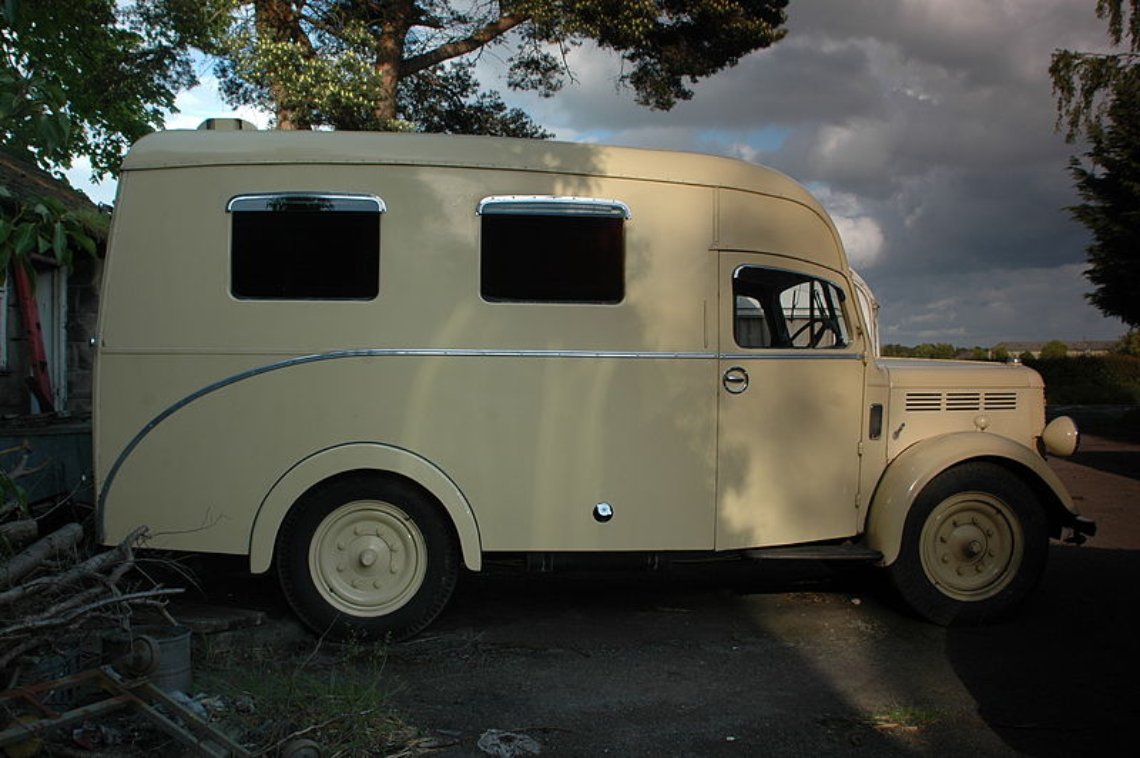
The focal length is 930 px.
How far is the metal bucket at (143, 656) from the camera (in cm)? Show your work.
Opposite edges: (101, 650), (192, 650)
Physical size ≈ 38.6 cm
Apparent size = 192 - 101 = 91 px
Distance from the camera = focal length * physical size / apparent size = 930 * 38.6 / 91 = 394.5 cm
